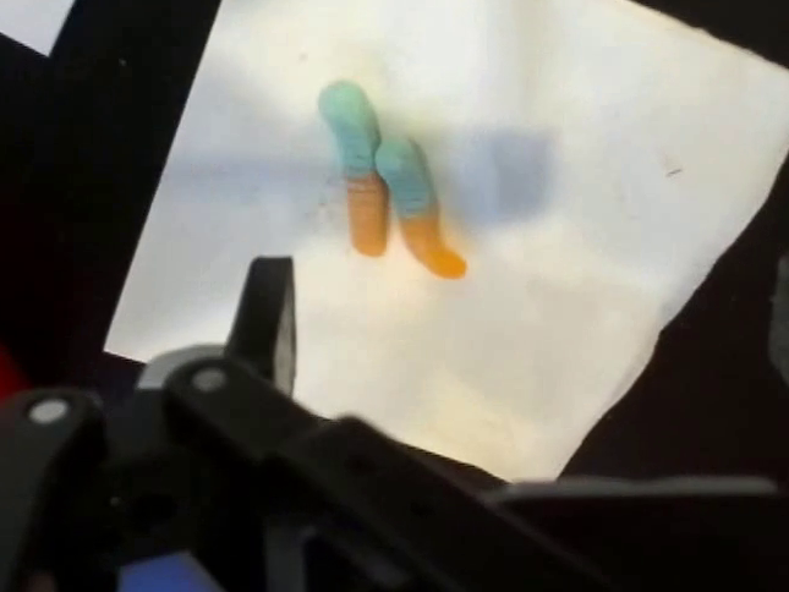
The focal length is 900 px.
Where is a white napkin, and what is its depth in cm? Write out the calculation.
Pixel: (603, 126)
Opposite edges: (188, 101), (706, 273)
Apparent size = √((706 - 188)² + (273 - 101)²) = 546 px
Real size ≈ 16.7 cm
Distance = focal length · real size / apparent size = 900 · 16.7 / 546 = 27.5 cm
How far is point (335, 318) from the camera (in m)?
0.29
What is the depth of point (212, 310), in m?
0.29
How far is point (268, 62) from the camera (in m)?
0.25
